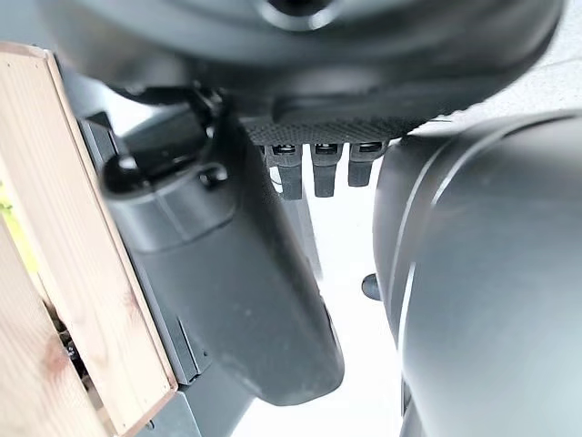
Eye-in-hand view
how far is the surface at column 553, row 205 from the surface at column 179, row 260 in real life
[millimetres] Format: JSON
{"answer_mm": 81}
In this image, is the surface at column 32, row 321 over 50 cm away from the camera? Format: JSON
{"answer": false}
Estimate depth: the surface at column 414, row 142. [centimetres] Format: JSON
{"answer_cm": 9.1}
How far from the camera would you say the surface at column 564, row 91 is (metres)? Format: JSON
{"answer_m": 0.406}
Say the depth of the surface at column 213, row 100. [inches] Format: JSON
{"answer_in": 2.2}
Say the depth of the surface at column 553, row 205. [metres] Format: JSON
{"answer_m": 0.055}
